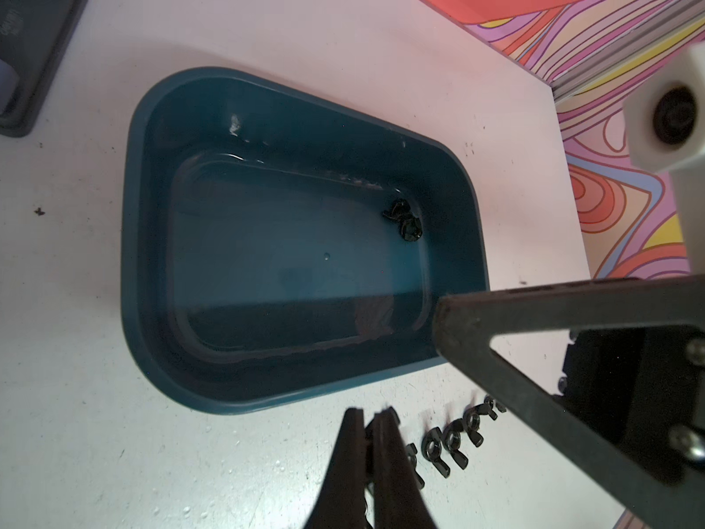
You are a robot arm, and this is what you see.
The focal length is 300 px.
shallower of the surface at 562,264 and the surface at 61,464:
The surface at 61,464
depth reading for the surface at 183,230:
19.3 centimetres
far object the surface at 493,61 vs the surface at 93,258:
The surface at 493,61
